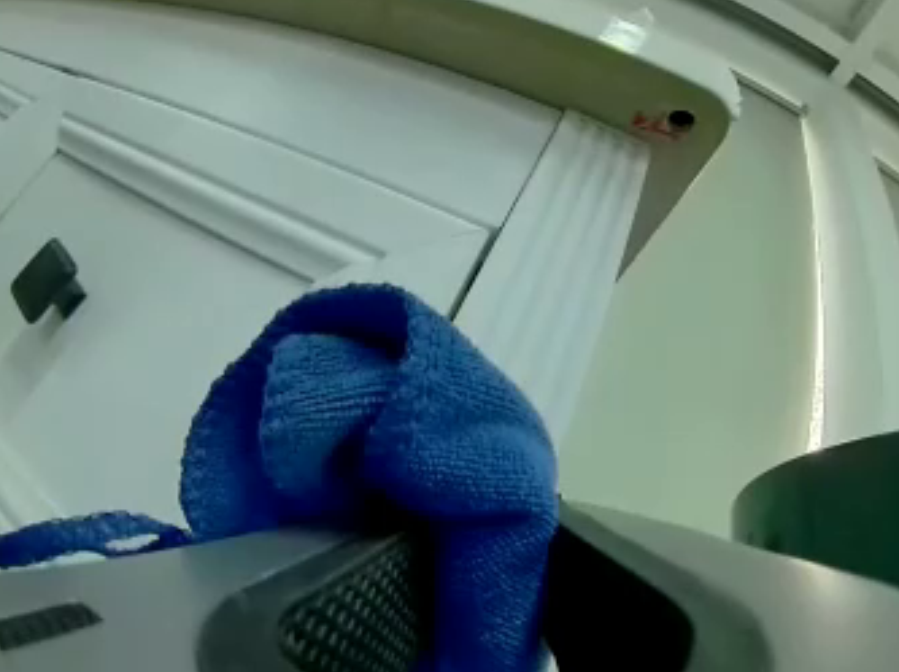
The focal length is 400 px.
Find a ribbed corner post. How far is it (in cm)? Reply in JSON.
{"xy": [562, 244], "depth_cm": 16.6}
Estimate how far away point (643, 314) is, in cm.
99.6
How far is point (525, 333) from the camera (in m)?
0.145
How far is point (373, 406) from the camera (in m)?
0.078
